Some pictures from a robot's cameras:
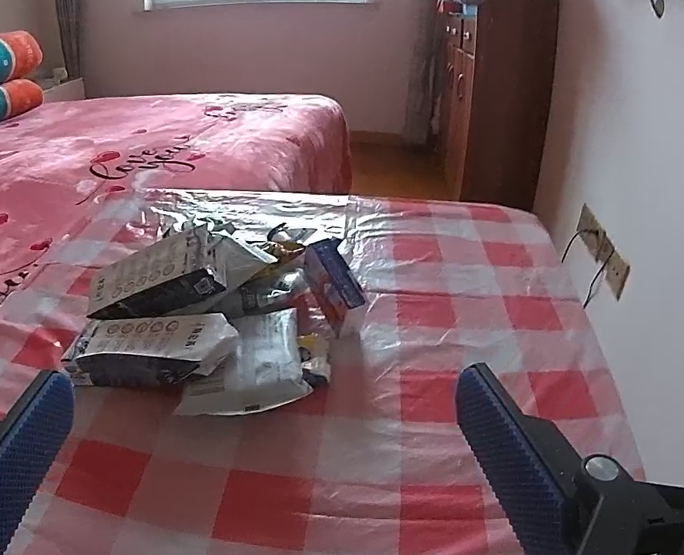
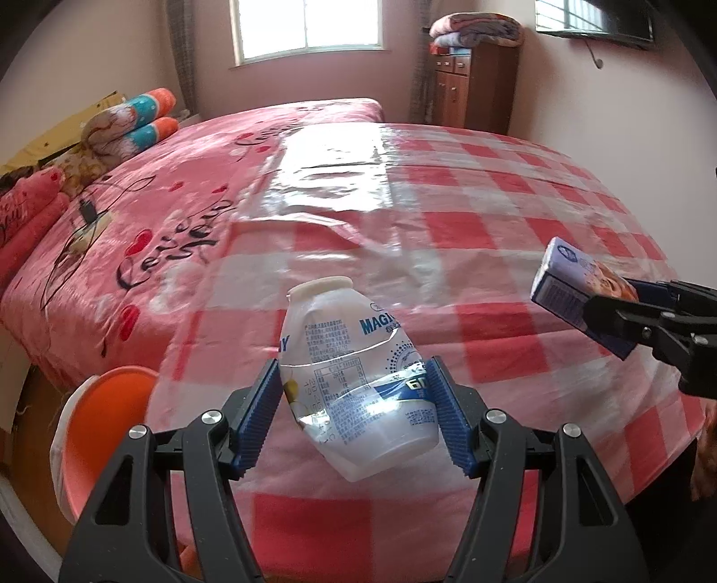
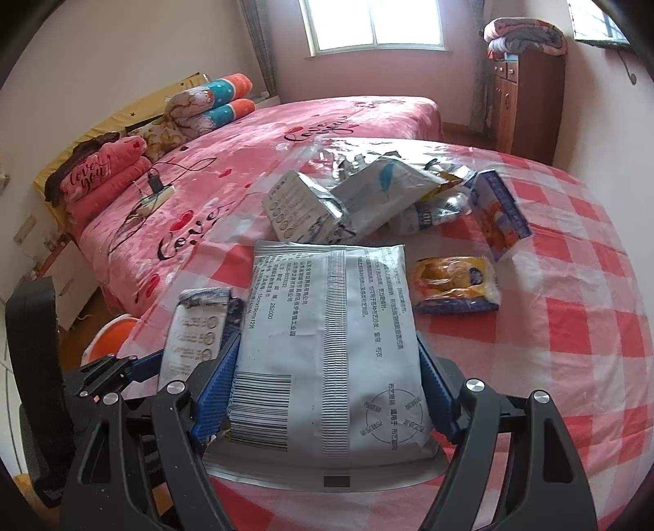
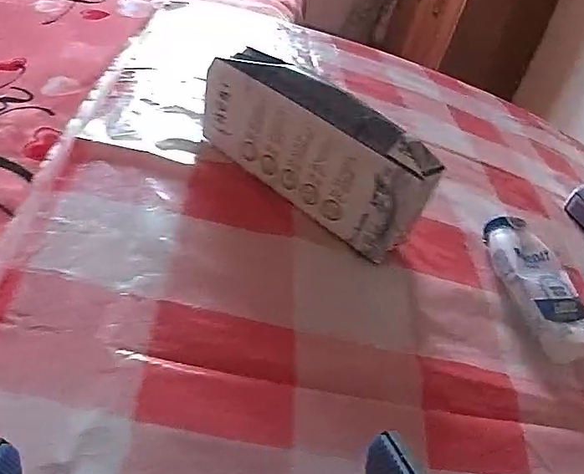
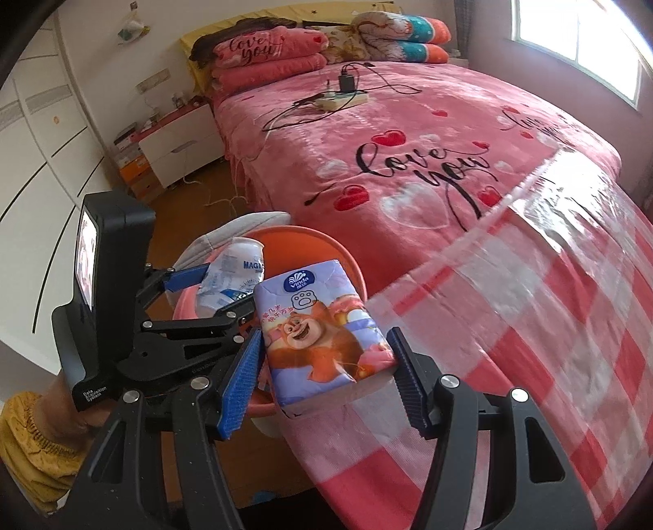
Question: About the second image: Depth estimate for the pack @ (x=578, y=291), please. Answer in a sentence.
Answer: It's roughly 10.4 cm from the lens.

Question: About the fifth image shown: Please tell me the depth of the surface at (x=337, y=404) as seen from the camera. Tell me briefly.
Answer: Looks like 10.0 cm.

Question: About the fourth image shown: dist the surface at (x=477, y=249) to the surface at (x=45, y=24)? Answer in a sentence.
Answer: They're about 67.8 cm apart.

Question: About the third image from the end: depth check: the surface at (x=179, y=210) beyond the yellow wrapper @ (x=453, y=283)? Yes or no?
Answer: Yes.

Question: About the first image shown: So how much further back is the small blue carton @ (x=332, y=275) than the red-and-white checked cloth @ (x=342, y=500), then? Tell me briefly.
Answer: 11.2 cm, approximately.

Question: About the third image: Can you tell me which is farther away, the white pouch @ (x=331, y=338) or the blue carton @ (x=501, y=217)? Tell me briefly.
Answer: The blue carton.

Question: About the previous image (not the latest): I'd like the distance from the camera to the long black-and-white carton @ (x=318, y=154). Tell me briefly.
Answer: About 24.9 cm.

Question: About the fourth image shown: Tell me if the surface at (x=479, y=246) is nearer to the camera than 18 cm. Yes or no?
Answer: No.

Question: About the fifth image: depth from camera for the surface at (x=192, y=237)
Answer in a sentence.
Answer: It's 108.7 cm away.

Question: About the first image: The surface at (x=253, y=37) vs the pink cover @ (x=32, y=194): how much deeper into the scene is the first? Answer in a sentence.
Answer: It's 161.7 cm deeper.

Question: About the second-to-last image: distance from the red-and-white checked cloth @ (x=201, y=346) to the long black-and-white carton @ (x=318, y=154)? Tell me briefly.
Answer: Looks like 11.3 cm.

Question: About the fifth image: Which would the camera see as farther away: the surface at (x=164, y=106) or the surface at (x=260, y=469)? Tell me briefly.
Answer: Looks like the surface at (x=164, y=106).

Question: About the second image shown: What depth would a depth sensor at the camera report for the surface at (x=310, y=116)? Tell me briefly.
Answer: Looks like 97.5 cm.

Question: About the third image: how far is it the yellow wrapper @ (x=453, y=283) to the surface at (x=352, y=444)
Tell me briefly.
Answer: 15.5 cm

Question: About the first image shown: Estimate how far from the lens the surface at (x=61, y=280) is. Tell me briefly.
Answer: 45.6 cm from the camera.

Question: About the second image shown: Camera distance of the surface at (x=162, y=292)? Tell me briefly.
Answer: 31.1 cm, roughly.

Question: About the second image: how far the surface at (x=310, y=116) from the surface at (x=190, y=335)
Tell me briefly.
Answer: Best guess: 112.3 cm.

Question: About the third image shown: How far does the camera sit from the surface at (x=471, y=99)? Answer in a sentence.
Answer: The depth is 168.7 cm.

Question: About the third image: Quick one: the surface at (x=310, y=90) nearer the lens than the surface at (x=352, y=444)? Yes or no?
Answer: No.

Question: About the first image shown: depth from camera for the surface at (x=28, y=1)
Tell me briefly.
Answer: 220.5 cm, roughly.

